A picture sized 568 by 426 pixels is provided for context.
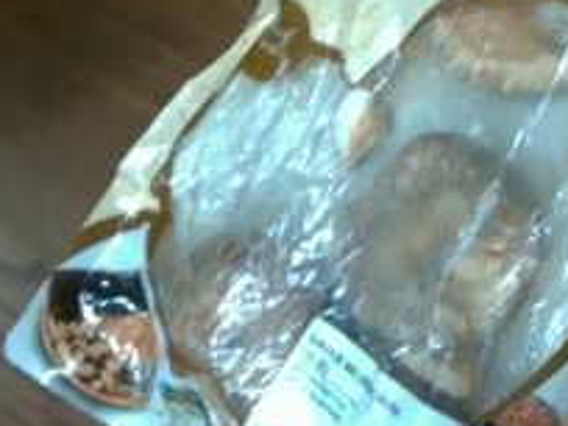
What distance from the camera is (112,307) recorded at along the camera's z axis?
9.82 inches

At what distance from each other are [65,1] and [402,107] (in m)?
0.15

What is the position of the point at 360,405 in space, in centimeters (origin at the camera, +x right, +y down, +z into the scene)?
(1.8, 4.4, 20.7)

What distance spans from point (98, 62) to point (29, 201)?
0.05 m

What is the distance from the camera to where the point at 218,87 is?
9.61 inches

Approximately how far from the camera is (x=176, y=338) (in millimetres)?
239

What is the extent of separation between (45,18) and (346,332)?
17.1cm

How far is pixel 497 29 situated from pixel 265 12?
0.07 meters

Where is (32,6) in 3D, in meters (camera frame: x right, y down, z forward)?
(-0.088, -0.072, 0.318)

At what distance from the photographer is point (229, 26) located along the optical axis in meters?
0.27

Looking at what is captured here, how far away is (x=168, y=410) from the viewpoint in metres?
0.24

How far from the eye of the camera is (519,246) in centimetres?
19.7

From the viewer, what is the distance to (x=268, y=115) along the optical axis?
23.4cm

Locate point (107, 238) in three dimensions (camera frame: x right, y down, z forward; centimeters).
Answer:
(-4.9, 0.7, 25.3)

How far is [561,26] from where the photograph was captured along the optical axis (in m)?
0.19

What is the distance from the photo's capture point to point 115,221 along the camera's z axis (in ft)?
0.83
